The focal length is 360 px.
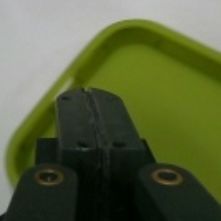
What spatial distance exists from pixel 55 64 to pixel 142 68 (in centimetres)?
3.4

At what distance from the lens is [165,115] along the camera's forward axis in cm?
12.6

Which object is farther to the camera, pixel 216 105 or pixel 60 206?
pixel 216 105

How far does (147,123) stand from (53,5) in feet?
0.23

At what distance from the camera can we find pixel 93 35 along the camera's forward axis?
146 millimetres

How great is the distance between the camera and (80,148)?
7.3 centimetres

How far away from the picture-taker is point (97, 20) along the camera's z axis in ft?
0.49

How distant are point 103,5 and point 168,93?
5.1 cm

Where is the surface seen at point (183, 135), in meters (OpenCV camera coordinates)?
(0.023, 0.008, 0.123)

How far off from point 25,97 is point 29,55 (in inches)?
0.76

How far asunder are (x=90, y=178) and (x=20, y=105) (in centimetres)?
6.8

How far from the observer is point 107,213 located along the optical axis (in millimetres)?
76

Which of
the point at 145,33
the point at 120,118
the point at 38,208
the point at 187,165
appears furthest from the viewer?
the point at 145,33

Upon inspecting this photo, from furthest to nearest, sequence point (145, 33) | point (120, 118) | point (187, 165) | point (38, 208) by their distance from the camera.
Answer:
point (145, 33) → point (187, 165) → point (120, 118) → point (38, 208)

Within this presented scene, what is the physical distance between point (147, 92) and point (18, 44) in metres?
0.06

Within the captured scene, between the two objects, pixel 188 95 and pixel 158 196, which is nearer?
pixel 158 196

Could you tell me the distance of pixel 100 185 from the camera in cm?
7.5

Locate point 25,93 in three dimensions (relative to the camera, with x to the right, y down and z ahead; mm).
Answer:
(-33, -6, 136)

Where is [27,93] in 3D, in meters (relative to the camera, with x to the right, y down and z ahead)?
(-0.032, -0.006, 0.136)

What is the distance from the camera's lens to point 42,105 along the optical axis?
0.427 feet

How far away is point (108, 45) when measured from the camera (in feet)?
0.46

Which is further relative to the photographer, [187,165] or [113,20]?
[113,20]

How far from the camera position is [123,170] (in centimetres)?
7.5
